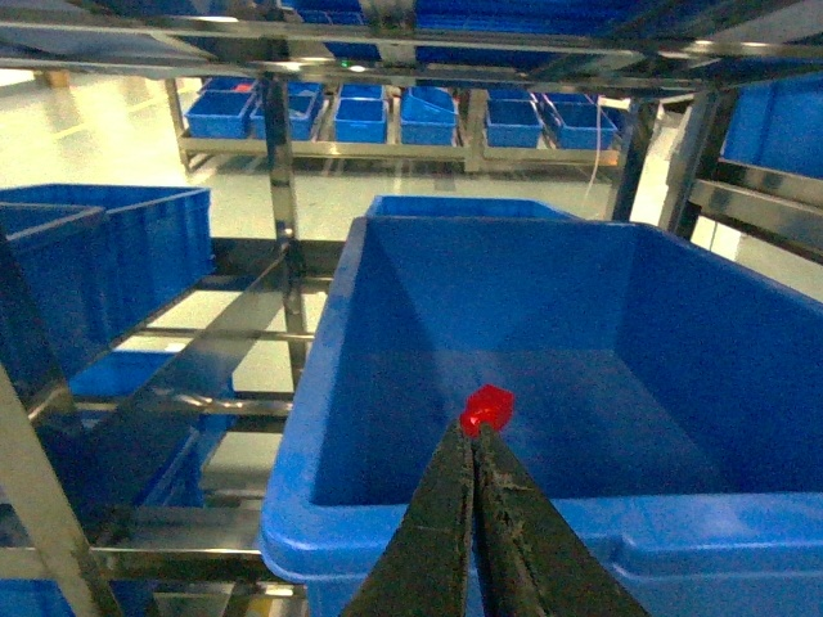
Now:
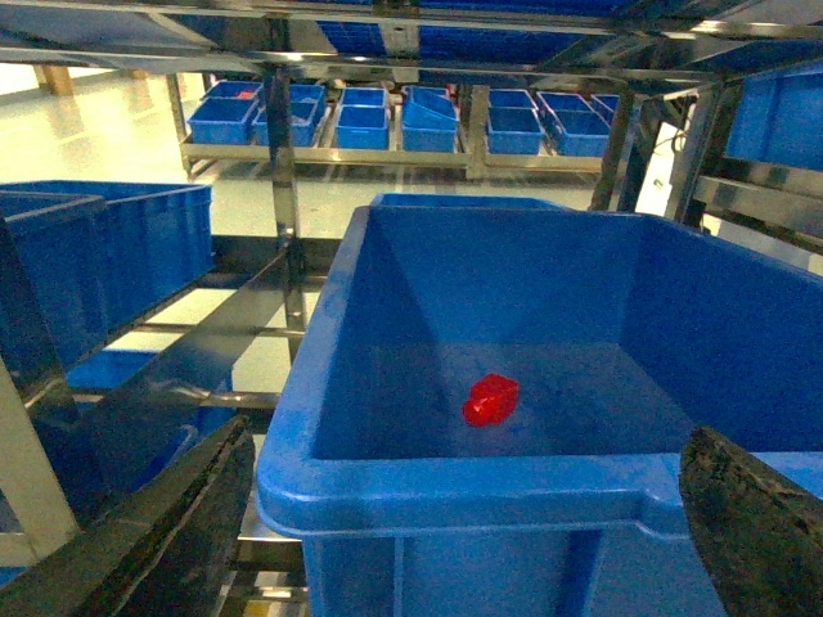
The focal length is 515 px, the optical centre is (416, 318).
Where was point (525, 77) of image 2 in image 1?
[521, 85]
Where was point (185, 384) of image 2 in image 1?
[188, 392]
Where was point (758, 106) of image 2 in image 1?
[755, 109]
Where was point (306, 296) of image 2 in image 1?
[305, 297]
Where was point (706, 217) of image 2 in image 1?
[701, 219]
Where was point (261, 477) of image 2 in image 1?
[265, 524]
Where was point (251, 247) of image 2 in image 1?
[250, 249]
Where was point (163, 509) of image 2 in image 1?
on the gripper
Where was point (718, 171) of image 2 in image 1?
[713, 174]
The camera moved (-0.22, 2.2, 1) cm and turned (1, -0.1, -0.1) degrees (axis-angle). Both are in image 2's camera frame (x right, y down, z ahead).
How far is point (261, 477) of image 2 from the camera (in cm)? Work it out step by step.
In image 1: (265, 524)
Lens distortion: small
Corrected for the turn = (265, 524) rotated by (-1, 0.1, 0.1) degrees = (265, 534)
Parallax in y = 534 - 477 = 57 px
Pixels from centre = 534 - 318 = 216 px
Depth = (focal length × move down - pixels from centre × move ahead) / parallax = (515 × 2.2 - 216 × 1) / 57 = (1133 - 216) / 57 = 917 / 57 = 16.1 cm
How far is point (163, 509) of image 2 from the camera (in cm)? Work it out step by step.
In image 1: it moves with the camera, so can't triangulate
Estimated depth ≈ 7.3 cm
